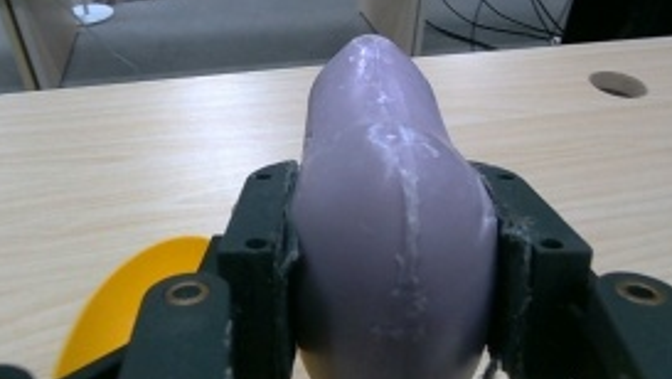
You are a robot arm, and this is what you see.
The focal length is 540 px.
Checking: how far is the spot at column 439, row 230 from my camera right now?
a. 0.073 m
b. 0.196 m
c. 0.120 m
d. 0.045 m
a.
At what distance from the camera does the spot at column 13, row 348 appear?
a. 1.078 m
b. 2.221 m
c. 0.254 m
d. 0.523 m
c.
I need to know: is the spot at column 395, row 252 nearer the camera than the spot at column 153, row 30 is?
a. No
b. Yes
b.
